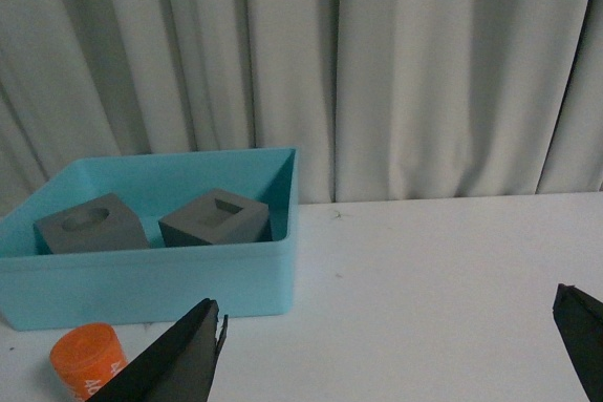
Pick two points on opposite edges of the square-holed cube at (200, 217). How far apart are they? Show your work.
Physical span ~ 12.1 cm
Opposite edges: (160, 219), (268, 214)
Span in pixels = sqrt((268 - 160)**2 + (219 - 214)**2) = 108 px
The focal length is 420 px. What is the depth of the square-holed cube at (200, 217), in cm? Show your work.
Depth = focal length * physical span / span in pixels = 420 * 12.1 / 108 = 47.1 cm
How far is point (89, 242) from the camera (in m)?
0.444
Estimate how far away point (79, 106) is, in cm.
55.5
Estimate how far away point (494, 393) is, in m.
0.366
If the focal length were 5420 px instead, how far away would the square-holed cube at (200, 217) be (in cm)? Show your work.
Depth = focal length * physical span / span in pixels = 5420 * 12.1 / 108 = 607.2 cm
